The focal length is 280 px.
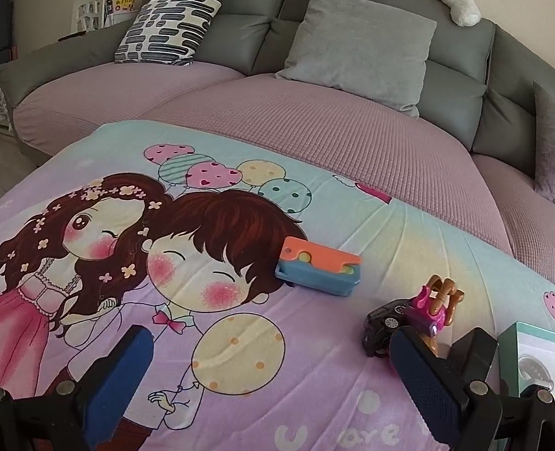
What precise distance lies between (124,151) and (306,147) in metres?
0.266

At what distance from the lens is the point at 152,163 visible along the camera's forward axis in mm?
313

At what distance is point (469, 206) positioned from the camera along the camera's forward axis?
391 mm

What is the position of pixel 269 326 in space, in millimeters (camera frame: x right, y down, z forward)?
(-6, 73, 195)

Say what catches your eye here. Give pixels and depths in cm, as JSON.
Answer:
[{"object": "blanket", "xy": [253, 445], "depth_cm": 13.1}, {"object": "orange-and-blue block", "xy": [319, 266], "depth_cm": 22.0}, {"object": "pink dog toy", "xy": [435, 306], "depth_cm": 15.7}, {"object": "toy car", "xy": [385, 329], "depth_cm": 17.4}]

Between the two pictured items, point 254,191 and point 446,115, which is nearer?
point 254,191

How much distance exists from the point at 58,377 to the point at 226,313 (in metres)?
0.140

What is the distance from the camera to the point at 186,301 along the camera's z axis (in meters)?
0.200

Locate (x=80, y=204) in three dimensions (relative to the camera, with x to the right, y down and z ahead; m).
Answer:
(-0.207, -0.026, 0.244)

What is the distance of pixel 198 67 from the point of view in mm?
798

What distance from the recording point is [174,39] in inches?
29.54

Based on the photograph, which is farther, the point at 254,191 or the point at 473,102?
the point at 473,102

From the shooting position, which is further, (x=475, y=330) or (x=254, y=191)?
(x=254, y=191)

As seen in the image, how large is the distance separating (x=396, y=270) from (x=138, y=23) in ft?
3.762

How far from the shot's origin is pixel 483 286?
0.250m

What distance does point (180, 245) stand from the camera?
0.757 ft

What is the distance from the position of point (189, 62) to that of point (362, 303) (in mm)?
940

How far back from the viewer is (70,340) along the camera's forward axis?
0.153m
